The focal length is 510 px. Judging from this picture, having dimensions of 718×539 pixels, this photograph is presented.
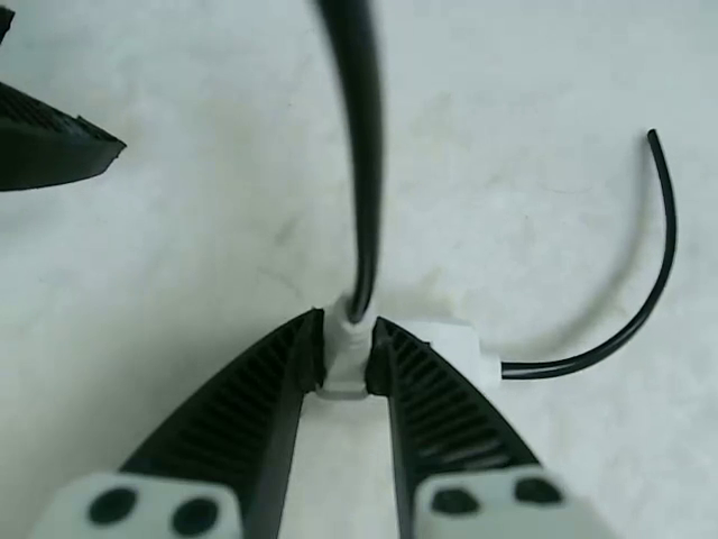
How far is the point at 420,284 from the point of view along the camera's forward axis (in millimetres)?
170

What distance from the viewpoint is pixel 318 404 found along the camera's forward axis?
0.16 meters

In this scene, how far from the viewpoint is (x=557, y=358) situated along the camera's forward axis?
0.16 m

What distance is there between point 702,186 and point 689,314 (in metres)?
0.05

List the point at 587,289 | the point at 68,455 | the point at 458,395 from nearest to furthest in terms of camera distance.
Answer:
the point at 458,395 < the point at 68,455 < the point at 587,289

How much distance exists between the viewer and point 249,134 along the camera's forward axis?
0.625 ft

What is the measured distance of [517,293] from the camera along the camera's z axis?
0.558 feet

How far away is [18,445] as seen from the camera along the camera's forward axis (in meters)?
0.15

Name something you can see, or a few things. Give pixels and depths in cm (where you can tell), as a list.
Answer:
- small white plug (344,357): 12.7 cm
- thin cord (669,261)

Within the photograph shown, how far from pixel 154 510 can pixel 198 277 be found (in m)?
0.10

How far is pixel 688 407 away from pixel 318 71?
0.17 metres

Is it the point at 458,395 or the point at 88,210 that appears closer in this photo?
the point at 458,395

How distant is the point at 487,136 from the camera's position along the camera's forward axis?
192 millimetres

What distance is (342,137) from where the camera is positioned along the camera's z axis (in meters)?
0.19

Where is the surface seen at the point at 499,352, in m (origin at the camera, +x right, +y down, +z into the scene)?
(0.047, 0.029, 0.163)

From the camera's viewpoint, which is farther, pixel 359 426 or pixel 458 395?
pixel 359 426

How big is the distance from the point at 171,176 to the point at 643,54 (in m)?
0.19

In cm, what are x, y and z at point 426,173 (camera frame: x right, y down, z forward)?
(2.7, -3.2, 18.6)
